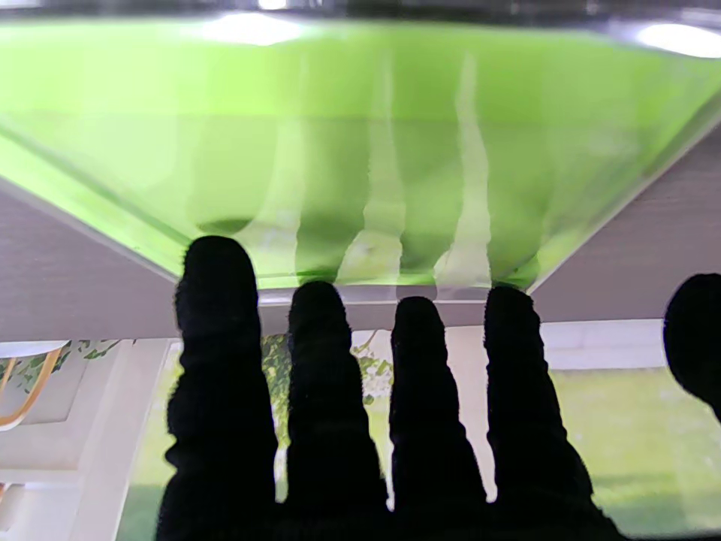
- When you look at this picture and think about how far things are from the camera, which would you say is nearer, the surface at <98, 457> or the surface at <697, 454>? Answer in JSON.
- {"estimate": "surface at <697, 454>"}
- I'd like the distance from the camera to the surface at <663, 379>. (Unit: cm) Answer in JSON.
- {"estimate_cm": 27.7}
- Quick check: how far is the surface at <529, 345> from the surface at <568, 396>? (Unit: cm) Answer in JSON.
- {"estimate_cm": 23.0}
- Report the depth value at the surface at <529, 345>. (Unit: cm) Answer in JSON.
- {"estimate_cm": 10.8}
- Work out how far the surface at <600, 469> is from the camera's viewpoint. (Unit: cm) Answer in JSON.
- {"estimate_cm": 26.9}
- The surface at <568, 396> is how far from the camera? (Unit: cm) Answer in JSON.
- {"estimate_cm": 29.5}
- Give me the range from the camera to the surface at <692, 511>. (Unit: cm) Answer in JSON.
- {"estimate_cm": 24.2}
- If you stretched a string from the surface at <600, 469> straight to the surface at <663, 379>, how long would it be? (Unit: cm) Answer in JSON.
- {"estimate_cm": 8.1}
